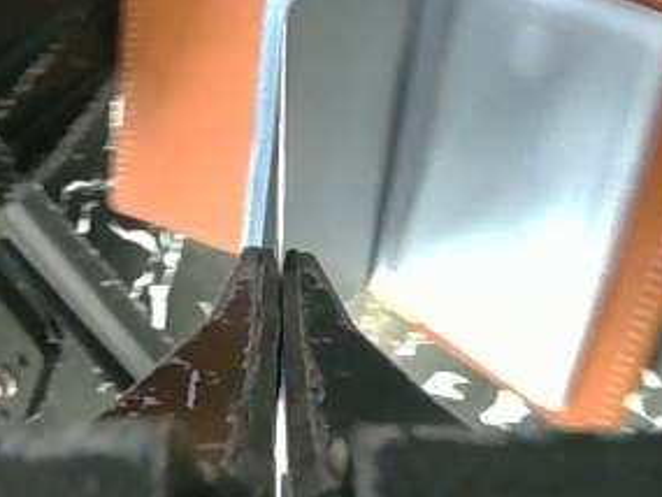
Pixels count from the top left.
* **depth at the spot at pixel x=63, y=5 (centimetres):** 23
* **depth at the spot at pixel x=426, y=15 (centimetres):** 19
* **depth at the spot at pixel x=488, y=70 (centimetres):** 19
* **depth at the spot at pixel x=491, y=465 (centimetres):** 4
* **depth at the spot at pixel x=33, y=140 (centimetres):** 23
* **depth at the spot at pixel x=66, y=351 (centimetres):** 37
